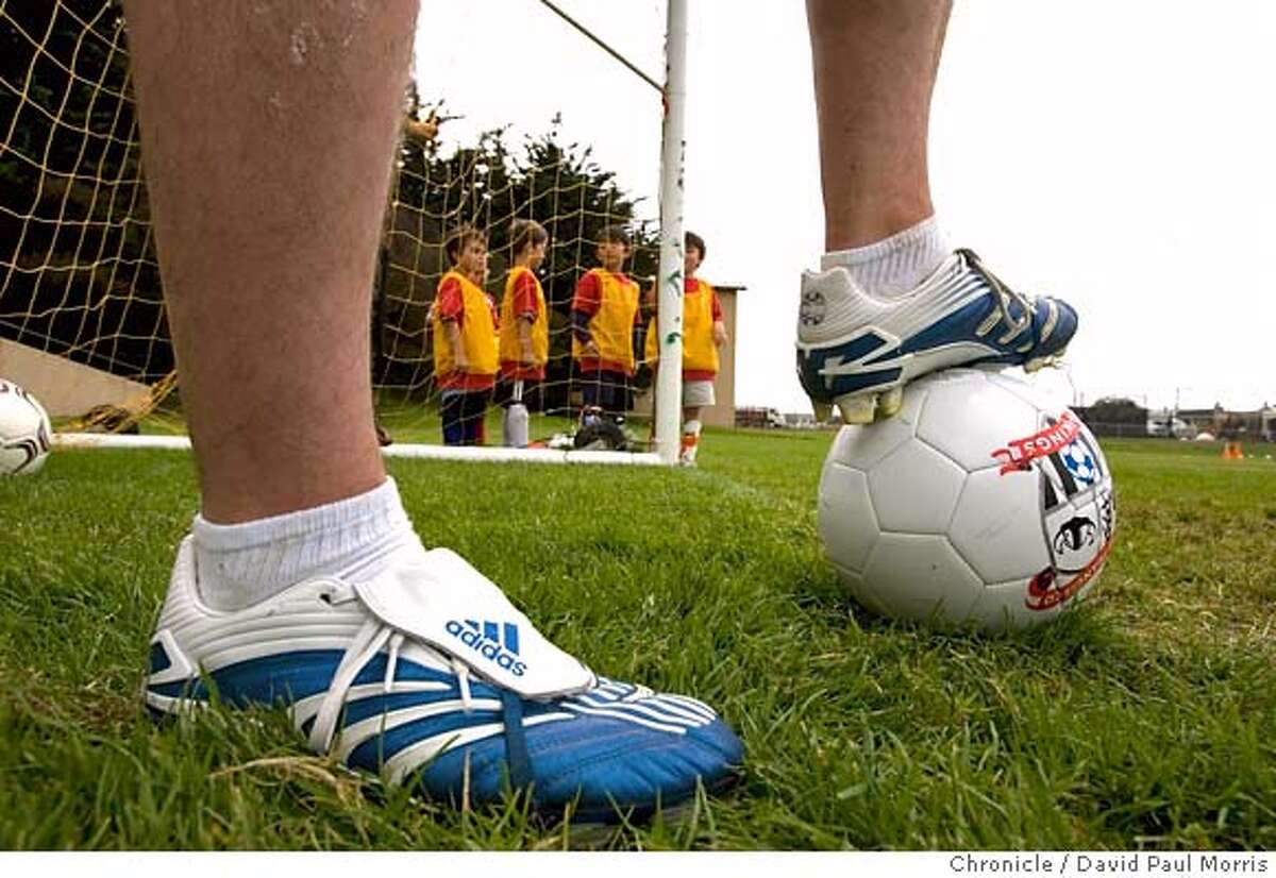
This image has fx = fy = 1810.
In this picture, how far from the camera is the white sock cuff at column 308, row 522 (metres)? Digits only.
0.878
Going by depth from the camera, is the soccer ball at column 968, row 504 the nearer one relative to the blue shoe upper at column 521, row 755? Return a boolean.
false
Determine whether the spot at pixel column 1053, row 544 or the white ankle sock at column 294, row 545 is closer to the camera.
white ankle sock at column 294, row 545
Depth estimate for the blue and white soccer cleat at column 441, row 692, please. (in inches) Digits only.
34.5
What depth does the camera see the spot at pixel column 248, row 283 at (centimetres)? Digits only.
84.3
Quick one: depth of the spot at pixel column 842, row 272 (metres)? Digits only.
1.227
